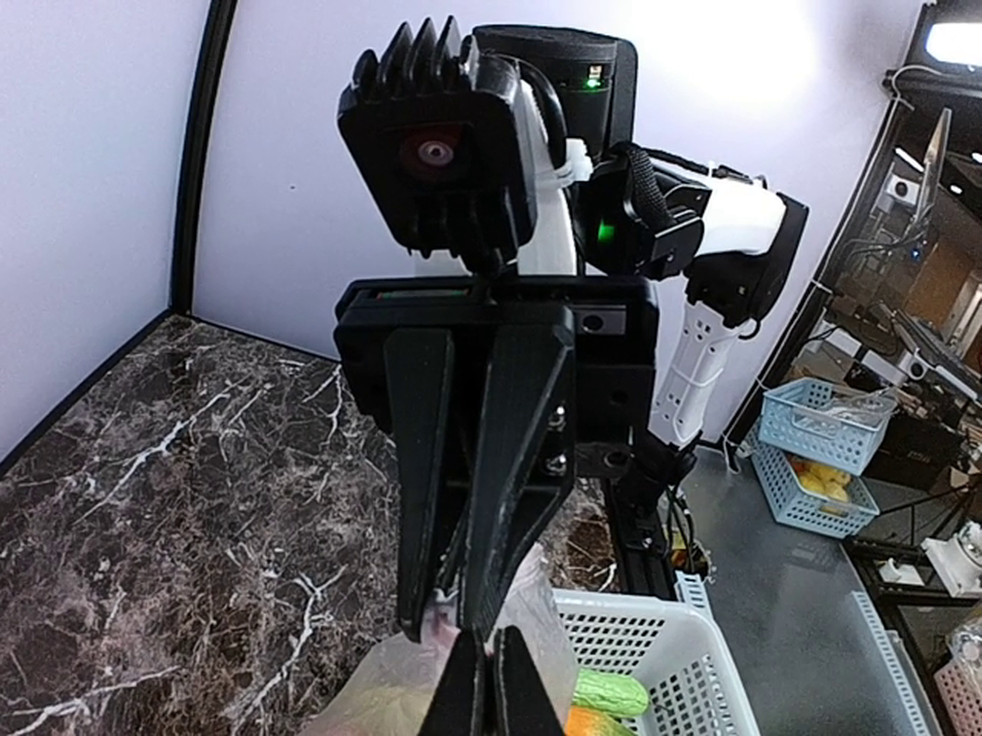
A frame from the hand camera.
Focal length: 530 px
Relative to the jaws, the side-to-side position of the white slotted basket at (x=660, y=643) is 0.166 m to the right.
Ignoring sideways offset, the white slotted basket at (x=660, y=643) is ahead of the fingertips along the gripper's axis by 0.224 m.
